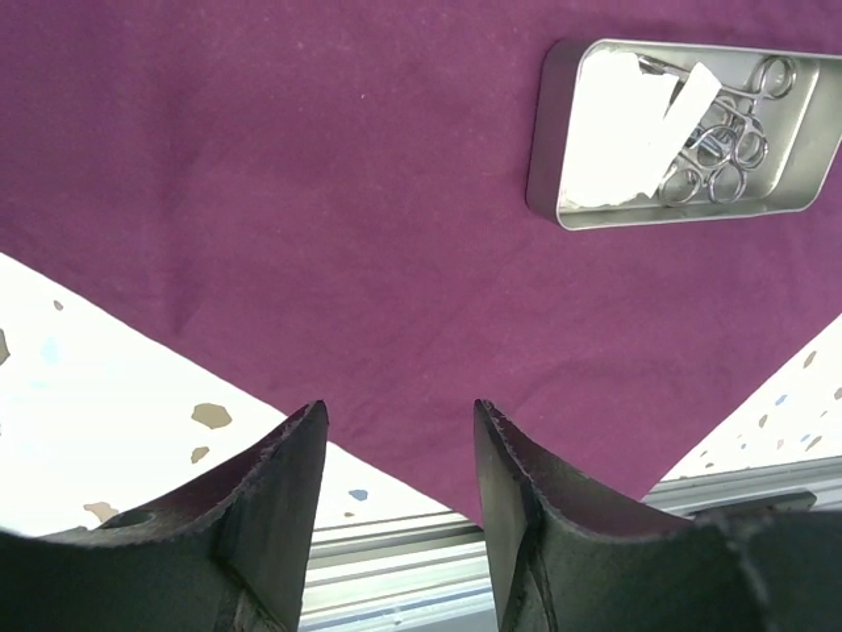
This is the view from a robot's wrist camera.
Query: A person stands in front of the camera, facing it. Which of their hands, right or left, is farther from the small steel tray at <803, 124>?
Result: right
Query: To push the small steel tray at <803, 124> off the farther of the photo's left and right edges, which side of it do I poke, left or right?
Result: right
